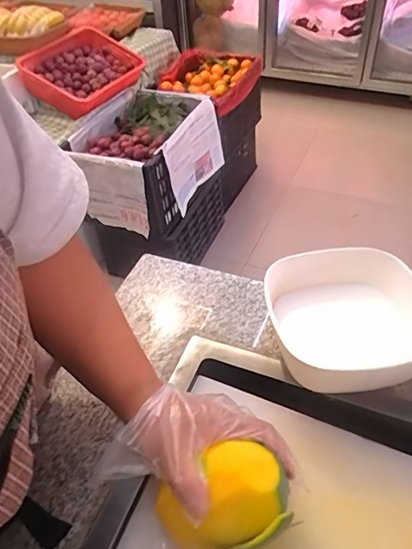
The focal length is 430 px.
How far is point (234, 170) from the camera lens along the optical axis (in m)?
2.080

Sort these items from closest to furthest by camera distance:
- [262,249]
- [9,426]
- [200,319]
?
[9,426]
[200,319]
[262,249]

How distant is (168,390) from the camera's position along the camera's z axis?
0.376m

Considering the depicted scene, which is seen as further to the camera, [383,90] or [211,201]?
[383,90]

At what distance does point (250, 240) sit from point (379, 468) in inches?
71.21

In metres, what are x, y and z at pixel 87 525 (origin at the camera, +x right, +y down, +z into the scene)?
(-0.103, 0.219, 0.377)

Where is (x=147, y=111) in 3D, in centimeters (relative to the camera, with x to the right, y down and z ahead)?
(-21.9, -61.3, 162.1)

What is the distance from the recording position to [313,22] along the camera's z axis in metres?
2.373

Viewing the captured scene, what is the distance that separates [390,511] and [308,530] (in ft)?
0.258

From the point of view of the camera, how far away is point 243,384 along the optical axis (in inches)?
18.84

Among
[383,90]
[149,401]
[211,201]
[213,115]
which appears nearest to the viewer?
[149,401]

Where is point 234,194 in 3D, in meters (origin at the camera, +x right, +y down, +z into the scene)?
(0.145, -0.407, 2.199)

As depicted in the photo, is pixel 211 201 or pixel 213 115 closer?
pixel 213 115

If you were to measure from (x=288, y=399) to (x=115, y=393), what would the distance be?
0.195 metres

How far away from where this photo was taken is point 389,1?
2.080 metres

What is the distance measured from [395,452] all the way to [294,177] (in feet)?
6.468

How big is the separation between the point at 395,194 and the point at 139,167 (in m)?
1.457

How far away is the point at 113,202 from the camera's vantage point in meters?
1.422

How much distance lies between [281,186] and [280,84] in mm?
867

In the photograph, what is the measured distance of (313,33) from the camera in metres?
2.402

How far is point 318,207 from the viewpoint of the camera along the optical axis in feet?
6.883

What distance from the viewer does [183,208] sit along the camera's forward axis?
1506 millimetres

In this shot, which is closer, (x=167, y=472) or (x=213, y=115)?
(x=167, y=472)
